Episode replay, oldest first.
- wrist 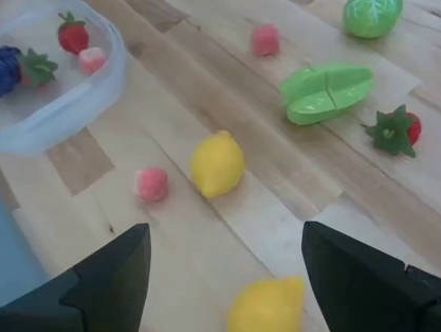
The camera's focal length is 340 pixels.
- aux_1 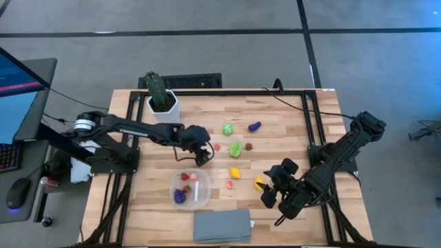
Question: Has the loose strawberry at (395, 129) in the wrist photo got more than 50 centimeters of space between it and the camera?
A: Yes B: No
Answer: B

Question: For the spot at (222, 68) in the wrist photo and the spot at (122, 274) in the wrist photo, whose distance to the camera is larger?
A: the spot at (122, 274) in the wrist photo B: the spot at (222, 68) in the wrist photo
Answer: B

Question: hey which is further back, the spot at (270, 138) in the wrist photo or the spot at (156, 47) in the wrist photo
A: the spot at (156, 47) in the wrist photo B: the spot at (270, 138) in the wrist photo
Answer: A

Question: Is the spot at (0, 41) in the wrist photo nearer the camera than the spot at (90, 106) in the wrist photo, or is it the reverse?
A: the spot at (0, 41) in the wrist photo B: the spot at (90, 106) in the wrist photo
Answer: B

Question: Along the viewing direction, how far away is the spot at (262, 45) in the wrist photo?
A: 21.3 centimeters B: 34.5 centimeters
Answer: B

